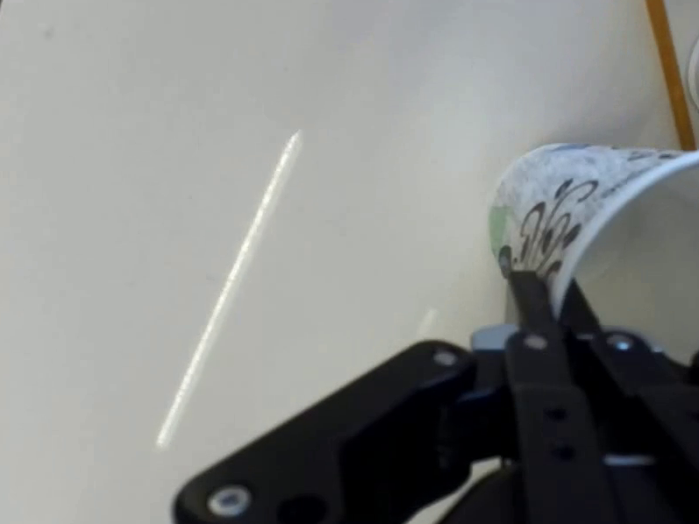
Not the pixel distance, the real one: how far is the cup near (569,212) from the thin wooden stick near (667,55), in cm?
They're about 12.7 centimetres apart.
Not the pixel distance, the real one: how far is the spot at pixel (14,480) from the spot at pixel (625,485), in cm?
They're about 30.6 centimetres apart.
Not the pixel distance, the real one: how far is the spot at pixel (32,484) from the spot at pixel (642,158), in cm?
They're about 30.1 centimetres apart.
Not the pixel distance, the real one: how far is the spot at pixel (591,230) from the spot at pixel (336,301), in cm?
They're about 15.7 centimetres apart.
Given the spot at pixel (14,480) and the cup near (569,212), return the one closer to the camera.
The cup near (569,212) is closer to the camera.
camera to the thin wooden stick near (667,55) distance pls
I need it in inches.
9.7 inches, roughly.
